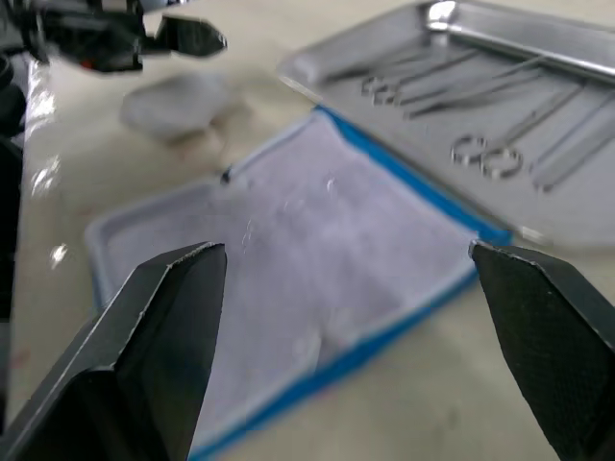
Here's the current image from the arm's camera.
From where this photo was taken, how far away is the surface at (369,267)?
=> 0.206 metres.
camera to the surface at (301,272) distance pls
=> 0.214 metres.
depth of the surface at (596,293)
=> 0.066 metres.
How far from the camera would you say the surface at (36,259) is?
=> 0.272 metres.
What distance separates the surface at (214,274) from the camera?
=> 0.088 metres.
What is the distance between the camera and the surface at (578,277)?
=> 0.070 metres.
